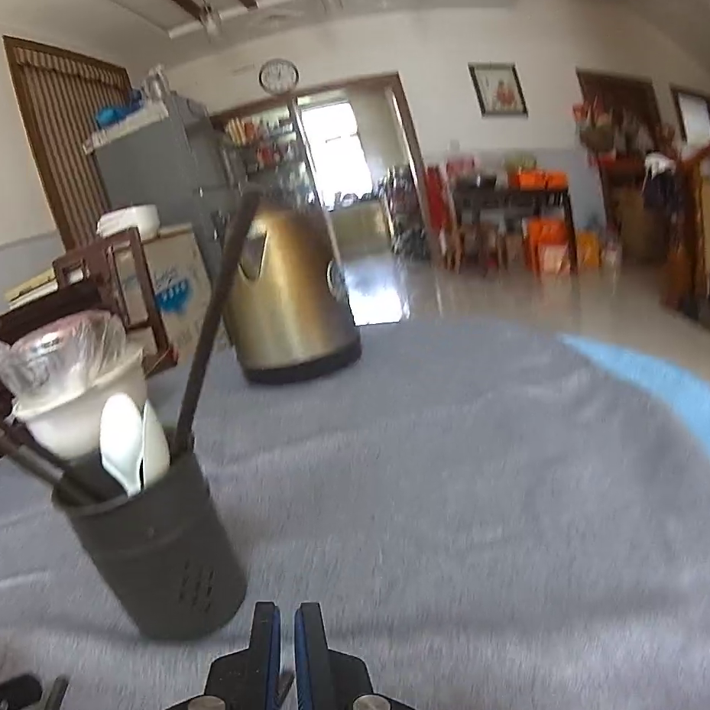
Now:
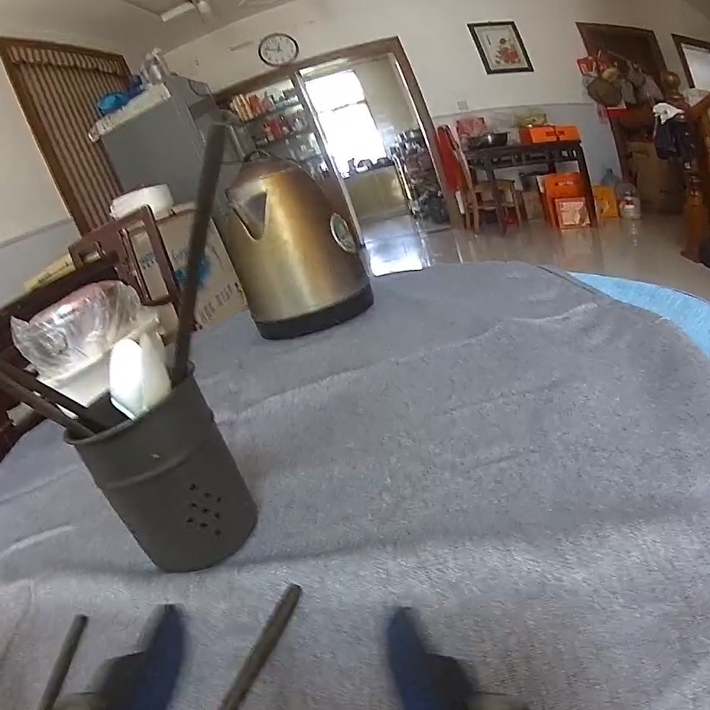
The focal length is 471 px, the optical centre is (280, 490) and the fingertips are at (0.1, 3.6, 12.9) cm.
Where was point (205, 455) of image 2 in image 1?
[201, 532]
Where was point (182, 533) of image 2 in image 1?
[173, 608]
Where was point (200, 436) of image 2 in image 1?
[197, 513]
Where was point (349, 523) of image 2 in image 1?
[342, 604]
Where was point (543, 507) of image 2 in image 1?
[536, 596]
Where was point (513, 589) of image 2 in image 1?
[505, 682]
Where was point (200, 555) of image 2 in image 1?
[190, 628]
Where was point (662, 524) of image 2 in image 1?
[649, 616]
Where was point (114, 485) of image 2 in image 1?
[105, 556]
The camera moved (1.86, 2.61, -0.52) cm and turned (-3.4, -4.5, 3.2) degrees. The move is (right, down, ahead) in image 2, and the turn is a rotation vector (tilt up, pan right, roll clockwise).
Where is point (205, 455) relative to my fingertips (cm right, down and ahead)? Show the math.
In image 1: (201, 532)
Lens distortion: small
Corrected for the turn = (201, 532) rotated by (3.4, 4.5, -3.2) degrees = (240, 507)
Shift in y = 507 - 455 = 52 px
Pixels from centre = 507 - 490 = 17 px
Depth = (focal length * move down - pixels from centre * move ahead) / shift = (471 * 2.61 - 17 * (-0.52)) / 52 = (1229.31 - (-8.84)) / 52 = 1238.15 / 52 = 23.8 cm
Right of the camera = (x - centre x) * depth / focal length = (205 - 280) * 23.8 / 471 = -3.8 cm
Down from the camera = (y - centre y) * depth / focal length = (455 - 490) * 23.8 / 471 = -1.8 cm
From the fingertips = (right, down, depth) - fingertips = (-3.8, -1.8, 23.8) - (0.1, 3.6, 12.9) = (-3.9, -5.4, 10.9) cm
Between the fingers? no
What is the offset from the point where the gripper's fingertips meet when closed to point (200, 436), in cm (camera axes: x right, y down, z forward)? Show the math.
In image 1: (197, 513)
Lens distortion: small
Corrected for the turn = (197, 513) rotated by (3.4, 4.5, -3.2) degrees = (235, 488)
Shift in y = 488 - 436 = 52 px
Pixels from centre = 488 - 490 = -2 px
Depth = (focal length * move down - pixels from centre * move ahead) / shift = (471 * 2.61 - (-2) * (-0.52)) / 52 = (1229.31 - 1.04) / 52 = 1228.27 / 52 = 23.6 cm
Right of the camera = (x - centre x) * depth / focal length = (200 - 280) * 23.6 / 471 = -4.0 cm
Down from the camera = (y - centre y) * depth / focal length = (436 - 490) * 23.6 / 471 = -2.7 cm
From the fingertips = (right, down, depth) - fingertips = (-4.0, -2.7, 23.6) - (0.1, 3.6, 12.9) = (-4.1, -6.3, 10.7) cm
Between the fingers? no
